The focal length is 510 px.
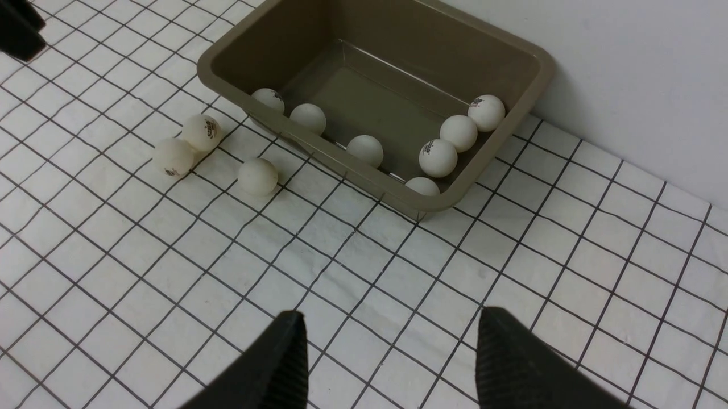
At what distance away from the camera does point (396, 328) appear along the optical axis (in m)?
0.477

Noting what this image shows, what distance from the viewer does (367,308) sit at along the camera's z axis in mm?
488

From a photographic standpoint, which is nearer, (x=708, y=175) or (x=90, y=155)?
(x=708, y=175)

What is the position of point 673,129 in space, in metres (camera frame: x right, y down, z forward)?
(0.290, -0.082, 0.505)

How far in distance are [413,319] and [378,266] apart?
0.209 ft

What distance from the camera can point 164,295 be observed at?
0.501 meters

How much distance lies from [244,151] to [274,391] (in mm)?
525

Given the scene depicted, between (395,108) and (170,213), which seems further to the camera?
(395,108)

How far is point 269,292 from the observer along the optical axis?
1.637 ft

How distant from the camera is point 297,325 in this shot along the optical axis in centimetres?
10.7

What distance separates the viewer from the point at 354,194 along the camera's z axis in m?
0.554

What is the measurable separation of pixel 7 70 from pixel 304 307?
0.519 m

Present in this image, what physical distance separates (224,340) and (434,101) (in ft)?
1.159

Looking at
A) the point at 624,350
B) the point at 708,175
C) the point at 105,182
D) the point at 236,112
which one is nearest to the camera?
the point at 624,350

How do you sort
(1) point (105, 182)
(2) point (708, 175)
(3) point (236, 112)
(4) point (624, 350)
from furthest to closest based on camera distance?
(3) point (236, 112), (1) point (105, 182), (2) point (708, 175), (4) point (624, 350)

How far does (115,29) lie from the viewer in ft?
2.297

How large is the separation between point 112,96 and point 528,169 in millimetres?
505

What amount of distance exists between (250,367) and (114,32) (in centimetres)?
74.2

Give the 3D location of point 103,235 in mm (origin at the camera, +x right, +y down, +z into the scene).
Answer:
(-280, 22, 535)

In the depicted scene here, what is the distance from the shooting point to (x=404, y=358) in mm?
463

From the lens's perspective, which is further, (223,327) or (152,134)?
(152,134)

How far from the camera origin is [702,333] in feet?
1.540

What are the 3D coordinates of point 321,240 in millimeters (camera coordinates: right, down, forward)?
(-55, 27, 527)
